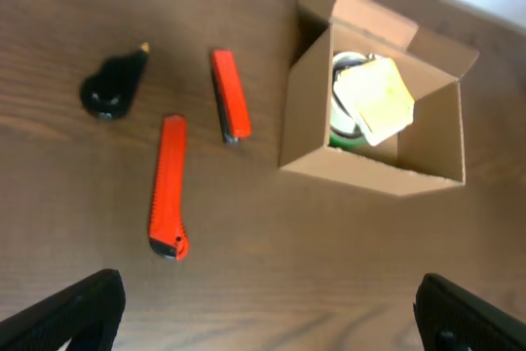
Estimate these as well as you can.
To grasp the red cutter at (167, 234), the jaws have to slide left.
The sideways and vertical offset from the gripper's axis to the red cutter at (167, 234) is 3.7 inches left and 4.3 inches down.
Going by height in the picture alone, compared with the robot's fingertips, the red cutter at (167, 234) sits higher.
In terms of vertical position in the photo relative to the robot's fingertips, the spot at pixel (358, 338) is further down.
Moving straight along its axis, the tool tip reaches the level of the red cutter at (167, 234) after 6.8 inches.
